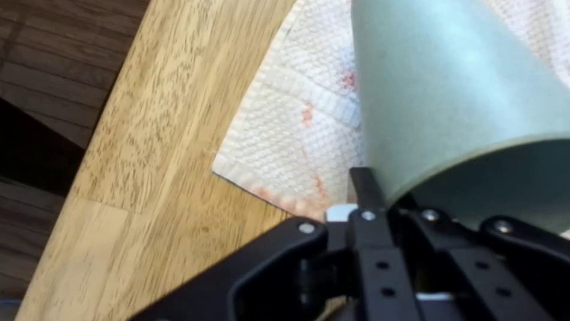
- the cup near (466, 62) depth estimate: 14.1 centimetres
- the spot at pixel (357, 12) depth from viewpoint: 20.9 centimetres
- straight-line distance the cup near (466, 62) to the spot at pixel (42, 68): 129.9 centimetres
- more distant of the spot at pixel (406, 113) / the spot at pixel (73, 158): the spot at pixel (73, 158)
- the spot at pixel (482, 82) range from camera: 13.2 centimetres
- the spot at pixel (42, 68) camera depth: 120.4 centimetres
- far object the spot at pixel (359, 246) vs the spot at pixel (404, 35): the spot at pixel (404, 35)
